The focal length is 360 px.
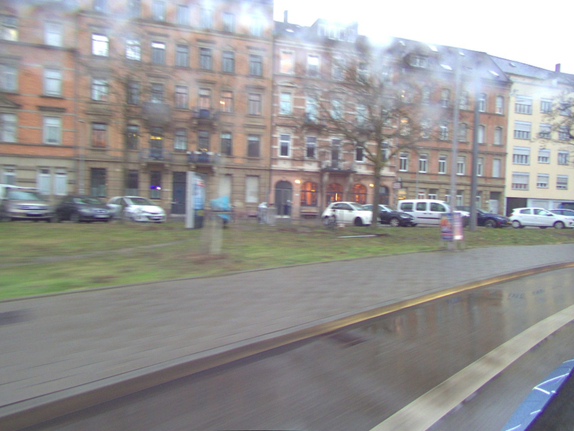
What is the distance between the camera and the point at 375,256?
32.5ft

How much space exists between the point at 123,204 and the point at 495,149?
129 feet

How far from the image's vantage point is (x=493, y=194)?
132 feet

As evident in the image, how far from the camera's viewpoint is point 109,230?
13.3 meters

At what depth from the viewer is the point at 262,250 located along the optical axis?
982 cm

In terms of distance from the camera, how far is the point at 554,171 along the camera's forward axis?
4288 centimetres

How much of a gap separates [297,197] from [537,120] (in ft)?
96.8

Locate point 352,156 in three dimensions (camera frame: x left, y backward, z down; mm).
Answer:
(-6272, -34742, -5415)

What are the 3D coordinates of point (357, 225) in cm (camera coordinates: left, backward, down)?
(-388, -2008, 55)

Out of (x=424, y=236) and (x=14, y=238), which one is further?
(x=424, y=236)

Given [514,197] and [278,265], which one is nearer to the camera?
[278,265]

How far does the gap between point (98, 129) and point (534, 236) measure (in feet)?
97.4

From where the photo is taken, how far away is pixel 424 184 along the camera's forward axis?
37.4 m

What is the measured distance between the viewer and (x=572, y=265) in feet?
35.7

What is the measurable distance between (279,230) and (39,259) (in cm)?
963

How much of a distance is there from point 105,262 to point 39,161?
80.9ft

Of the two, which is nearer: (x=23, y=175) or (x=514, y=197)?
(x=23, y=175)

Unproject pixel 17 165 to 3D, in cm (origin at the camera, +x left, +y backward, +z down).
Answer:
(2062, -2569, -370)

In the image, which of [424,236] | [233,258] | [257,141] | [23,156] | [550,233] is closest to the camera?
[233,258]

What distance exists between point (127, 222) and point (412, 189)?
29.6 metres

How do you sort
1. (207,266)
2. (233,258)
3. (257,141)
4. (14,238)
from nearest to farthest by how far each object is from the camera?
(207,266), (233,258), (14,238), (257,141)

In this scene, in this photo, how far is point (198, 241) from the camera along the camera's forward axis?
11469mm

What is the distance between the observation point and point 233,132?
8835 millimetres
